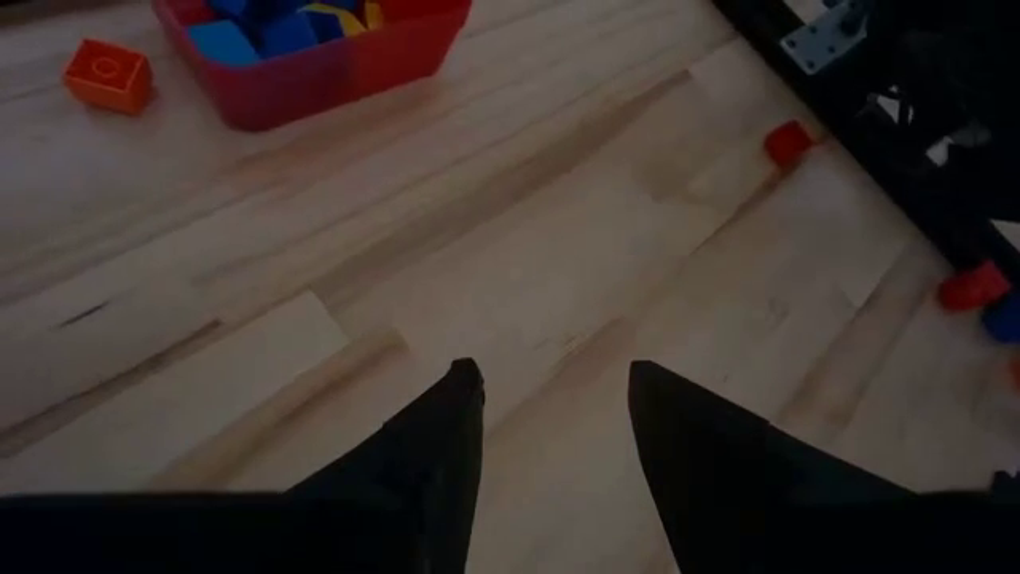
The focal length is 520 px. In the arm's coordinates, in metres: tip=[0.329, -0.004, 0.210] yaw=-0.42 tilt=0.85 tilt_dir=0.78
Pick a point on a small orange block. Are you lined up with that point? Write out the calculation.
Small orange block: pixel (107, 74)
Going straight down, the gripper lands at: (389, 471)
Offset right in the picture ≈ -0.189 m
Offset up in the picture ≈ 0.213 m
Picture right, in the arm's axes = (cos(yaw), sin(yaw)) = (cos(-0.42), sin(-0.42)) = (0.913, -0.408)
Picture up, in the arm's axes = (-sin(yaw), cos(yaw)) = (0.408, 0.913)
Move = offset right × picture right + offset up × picture up = -0.189 × (0.913, -0.408) + 0.213 × (0.408, 0.913) = (-0.086, 0.272) m
Target = tip + move = (0.329, -0.004) + (-0.086, 0.272) = (0.243, 0.268) m
Distance to move = √((-0.086)² + 0.272²) = 0.285 m
Lined up (within 0.02 m)? 0.285 ≥ 0.02, so no
